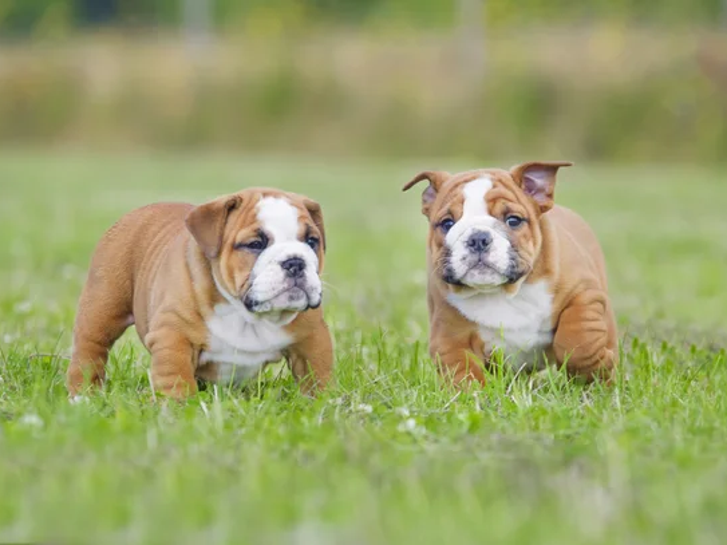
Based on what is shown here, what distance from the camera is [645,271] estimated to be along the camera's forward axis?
9.54 metres

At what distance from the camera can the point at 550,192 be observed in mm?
4645

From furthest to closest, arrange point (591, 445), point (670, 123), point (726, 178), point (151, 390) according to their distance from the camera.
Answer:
point (670, 123), point (726, 178), point (151, 390), point (591, 445)

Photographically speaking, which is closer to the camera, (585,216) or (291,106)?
(585,216)

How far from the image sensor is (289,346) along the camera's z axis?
14.6ft

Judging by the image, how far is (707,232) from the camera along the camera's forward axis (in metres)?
12.1

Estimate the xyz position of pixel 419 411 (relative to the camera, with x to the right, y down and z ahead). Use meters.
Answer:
(0.18, 0.44, 4.00)

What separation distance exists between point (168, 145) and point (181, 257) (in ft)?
83.7

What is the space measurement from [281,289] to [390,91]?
2482cm

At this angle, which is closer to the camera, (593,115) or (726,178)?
(726,178)

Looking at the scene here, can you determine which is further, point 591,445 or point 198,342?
point 198,342

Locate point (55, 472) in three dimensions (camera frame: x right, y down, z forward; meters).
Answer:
(-0.77, 0.50, 3.17)

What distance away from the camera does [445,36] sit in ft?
101

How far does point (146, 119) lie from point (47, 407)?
26.9 meters

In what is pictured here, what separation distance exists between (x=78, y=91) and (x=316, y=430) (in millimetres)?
28441

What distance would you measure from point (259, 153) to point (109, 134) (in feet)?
12.4

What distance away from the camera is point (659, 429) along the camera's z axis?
3.73m

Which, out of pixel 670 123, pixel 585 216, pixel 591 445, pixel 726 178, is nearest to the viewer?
pixel 591 445

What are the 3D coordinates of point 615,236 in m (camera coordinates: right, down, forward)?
(2.36, -0.34, 11.92)

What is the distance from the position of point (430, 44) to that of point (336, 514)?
27.9m

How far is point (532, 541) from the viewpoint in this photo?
8.67 ft

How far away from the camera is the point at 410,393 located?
14.1ft

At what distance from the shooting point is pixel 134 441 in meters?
3.46
